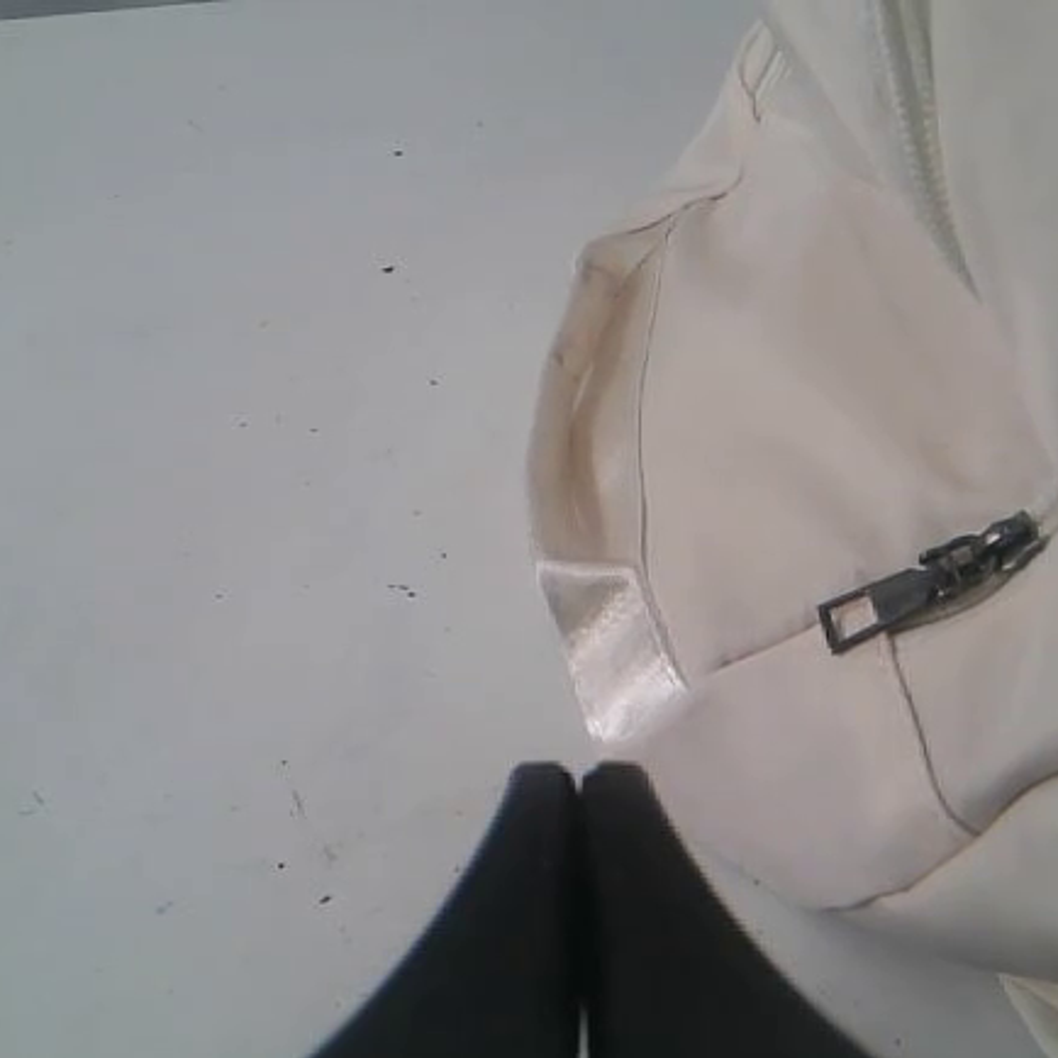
The zipper slider @ [917, 596] — how long is it in cm?
Answer: 3.8 cm
What is the depth value of the zipper slider @ [917, 596] in cm?
Answer: 19.9 cm
